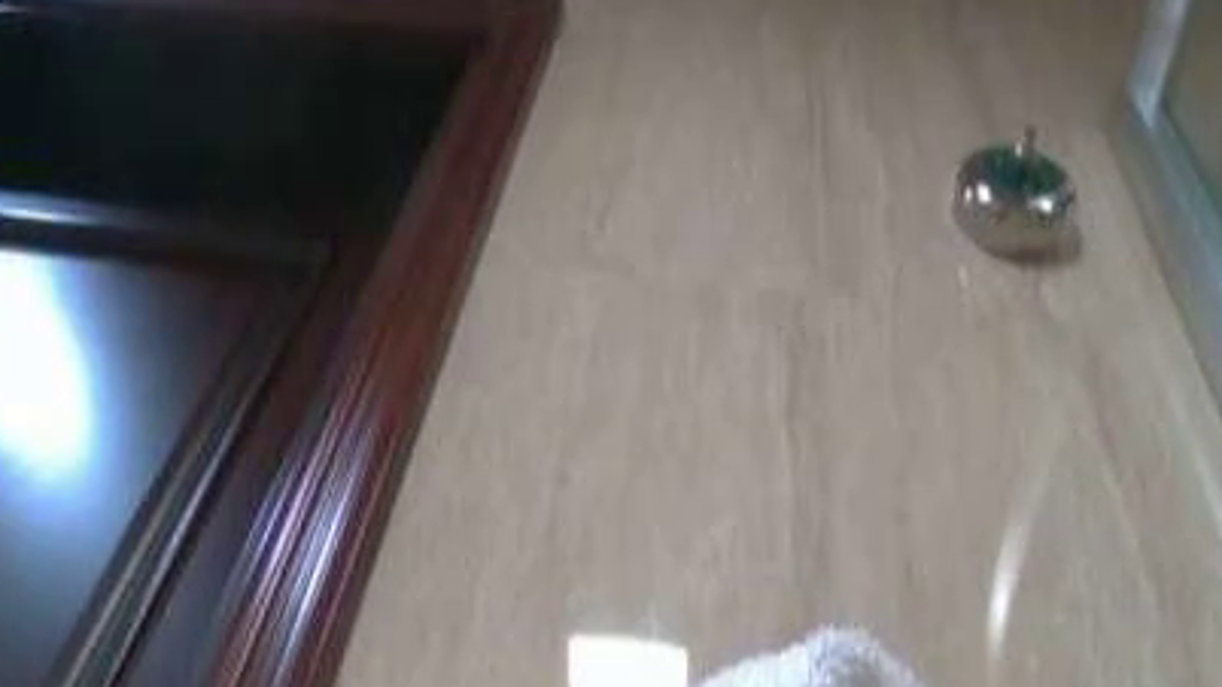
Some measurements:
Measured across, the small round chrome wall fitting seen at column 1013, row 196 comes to 88 mm.
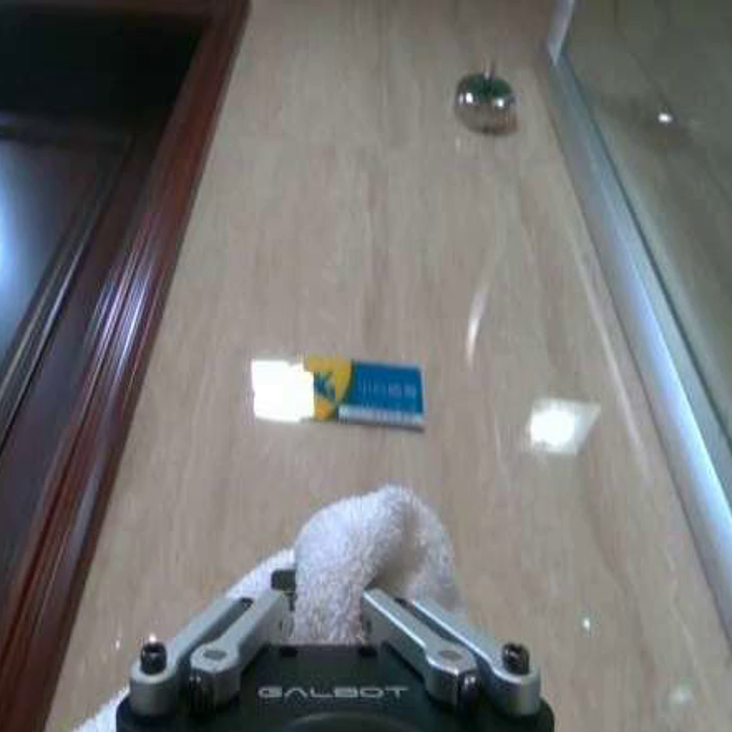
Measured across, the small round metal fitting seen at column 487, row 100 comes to 86 mm.
